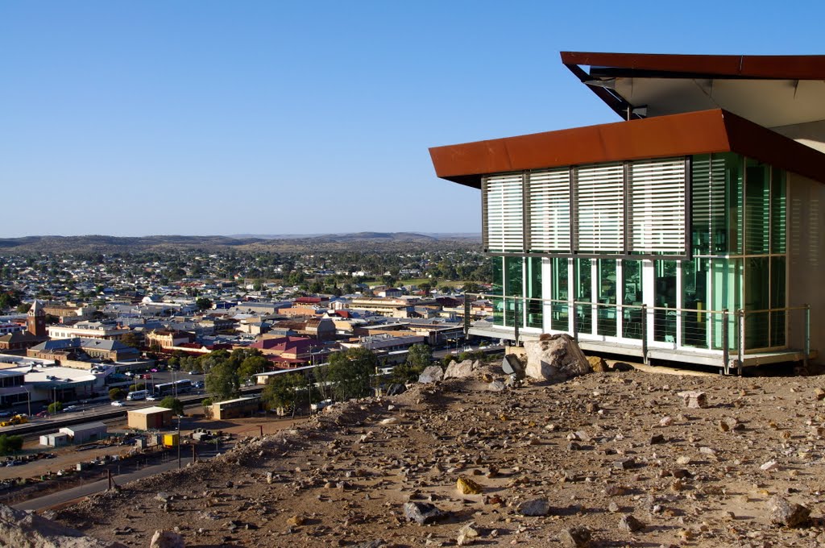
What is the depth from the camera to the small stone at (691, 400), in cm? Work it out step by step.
Edge pixels: (678, 395), (707, 395)
Real size across the view ~ 31.2 cm
Apparent size = 707 - 678 = 29 px
Focal length ~ 840 px
Distance = focal length * real size / apparent size = 840 * 31.2 / 29 = 903.7 cm
